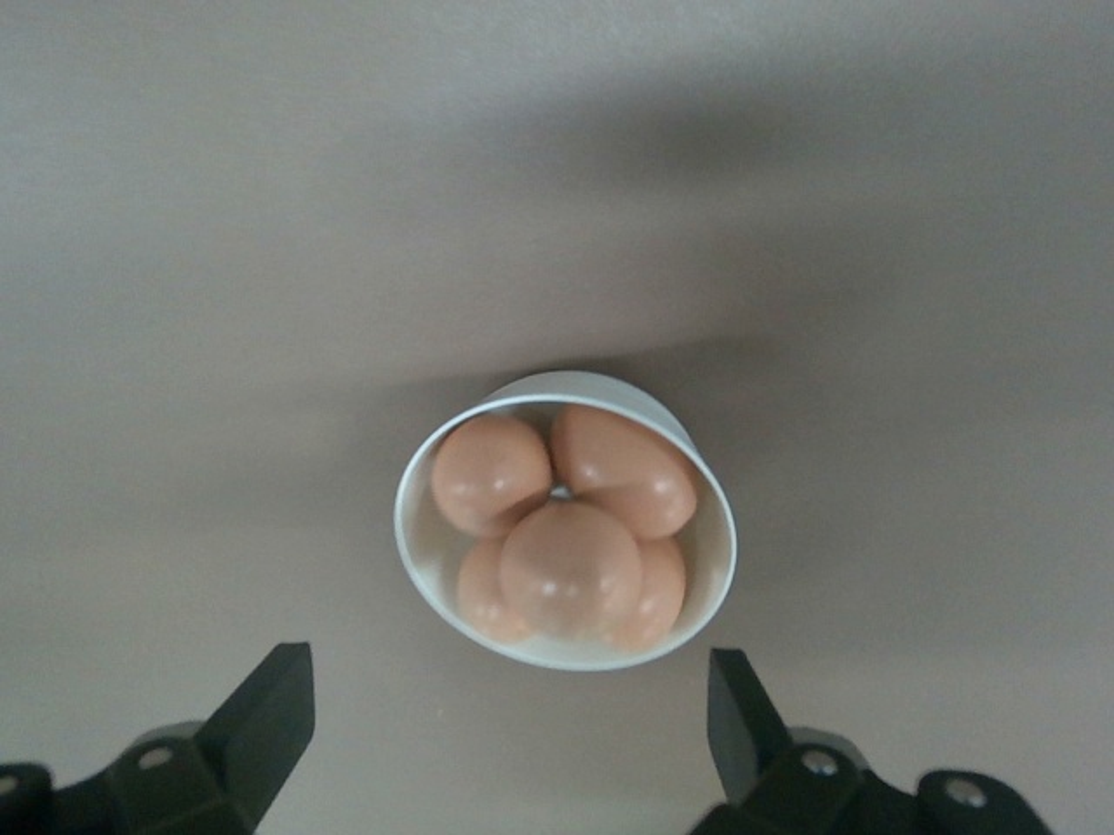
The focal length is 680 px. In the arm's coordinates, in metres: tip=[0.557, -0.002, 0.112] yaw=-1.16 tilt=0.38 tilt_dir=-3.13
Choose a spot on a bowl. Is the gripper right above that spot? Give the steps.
Bowl: pixel (716, 557)
Going straight down, the gripper lands at: (557, 508)
Offset right in the picture ≈ 0.054 m
Offset up in the picture ≈ -0.026 m
Picture right, in the arm's axes = (cos(yaw), sin(yaw)) = (cos(-1.16), sin(-1.16)) = (0.399, -0.917)
Picture up, in the arm's axes = (-sin(yaw), cos(yaw)) = (0.917, 0.399)
Move = offset right × picture right + offset up × picture up = 0.054 × (0.399, -0.917) + (-0.026) × (0.917, 0.399) = (-0.002, -0.060) m
Target = tip + move = (0.557, -0.002) + (-0.002, -0.060) = (0.555, -0.062) m
Length of the move = √((-0.002)² + (-0.060)²) = 0.060 m
Lined up (within 0.02 m)? 0.060 ≥ 0.02, so no
